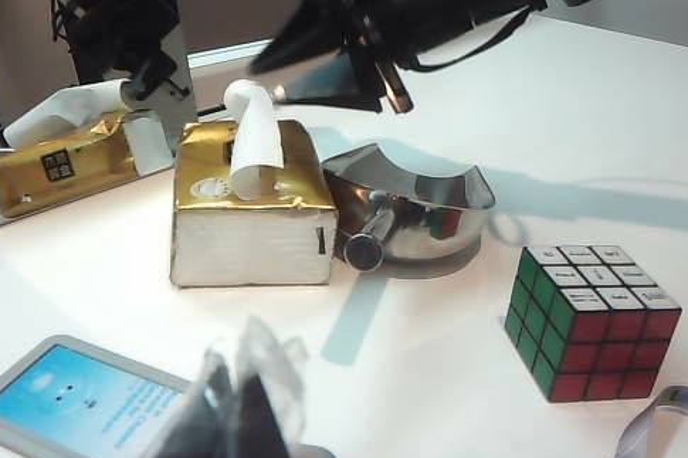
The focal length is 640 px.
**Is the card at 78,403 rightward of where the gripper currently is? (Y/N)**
N

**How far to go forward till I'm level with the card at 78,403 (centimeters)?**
14

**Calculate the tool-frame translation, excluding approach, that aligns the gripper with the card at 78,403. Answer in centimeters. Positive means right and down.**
(-10, 18)

